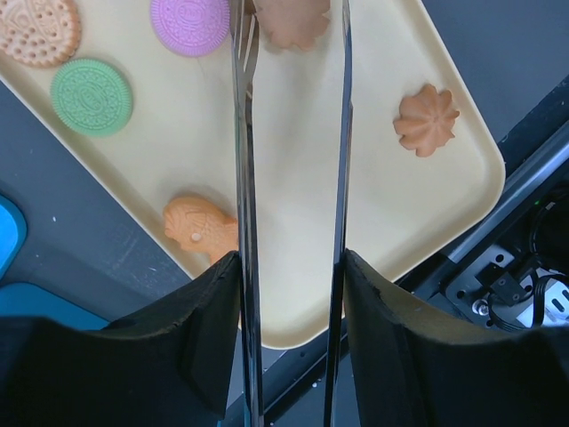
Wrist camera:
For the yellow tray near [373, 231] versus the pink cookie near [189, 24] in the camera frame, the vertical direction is down.
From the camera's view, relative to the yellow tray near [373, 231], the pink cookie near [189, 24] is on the left.
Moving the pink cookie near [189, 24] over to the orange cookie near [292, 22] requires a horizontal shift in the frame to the right.
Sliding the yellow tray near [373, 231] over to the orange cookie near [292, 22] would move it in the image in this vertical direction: up.
